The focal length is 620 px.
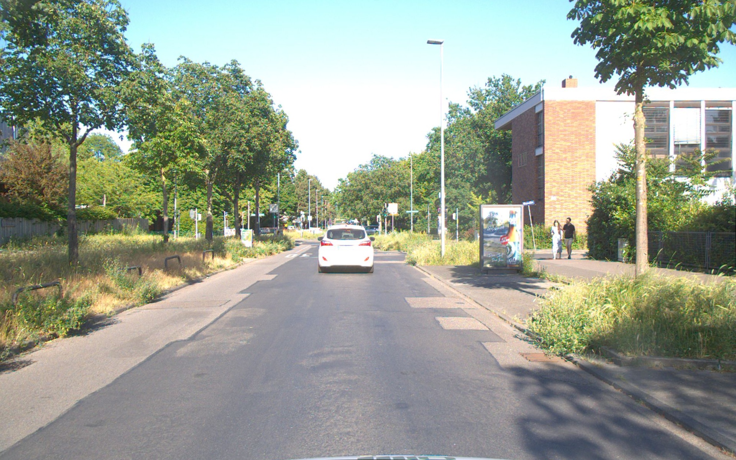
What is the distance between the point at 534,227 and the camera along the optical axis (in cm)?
3799

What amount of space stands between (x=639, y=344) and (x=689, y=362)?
1.78 ft

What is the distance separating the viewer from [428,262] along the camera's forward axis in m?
23.7

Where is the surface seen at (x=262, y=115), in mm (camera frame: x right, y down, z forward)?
(-6410, -6094, 35697)

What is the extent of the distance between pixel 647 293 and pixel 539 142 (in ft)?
125

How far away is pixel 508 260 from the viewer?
1865 cm

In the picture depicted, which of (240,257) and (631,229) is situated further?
(240,257)

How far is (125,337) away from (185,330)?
0.85m

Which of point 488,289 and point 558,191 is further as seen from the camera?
point 558,191

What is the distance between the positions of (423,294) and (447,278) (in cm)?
384

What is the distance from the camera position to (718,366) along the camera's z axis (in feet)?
21.3

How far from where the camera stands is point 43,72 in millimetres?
14390

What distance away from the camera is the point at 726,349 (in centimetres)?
665

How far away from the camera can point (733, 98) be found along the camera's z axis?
4258 cm

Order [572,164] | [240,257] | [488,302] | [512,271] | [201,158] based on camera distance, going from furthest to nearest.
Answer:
1. [572,164]
2. [201,158]
3. [240,257]
4. [512,271]
5. [488,302]

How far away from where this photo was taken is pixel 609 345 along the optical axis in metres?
7.43

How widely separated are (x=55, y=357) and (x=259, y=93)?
87.5ft

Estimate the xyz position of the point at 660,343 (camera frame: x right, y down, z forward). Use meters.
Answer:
(3.20, 1.25, 6.92)

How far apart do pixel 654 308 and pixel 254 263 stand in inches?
807

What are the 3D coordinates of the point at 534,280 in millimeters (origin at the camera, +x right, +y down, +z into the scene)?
(4185, 1343, 16094)

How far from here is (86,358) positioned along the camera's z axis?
296 inches

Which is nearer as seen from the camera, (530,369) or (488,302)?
(530,369)

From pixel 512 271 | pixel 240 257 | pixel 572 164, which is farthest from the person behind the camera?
pixel 572 164
